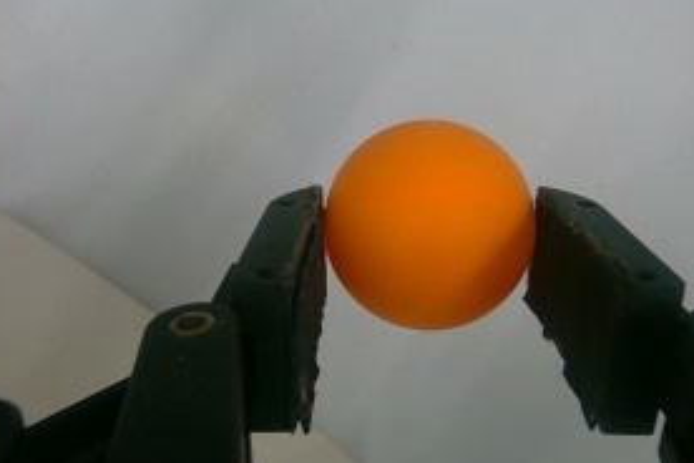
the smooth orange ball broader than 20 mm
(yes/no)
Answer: Yes.
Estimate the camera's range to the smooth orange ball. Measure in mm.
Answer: 82 mm.
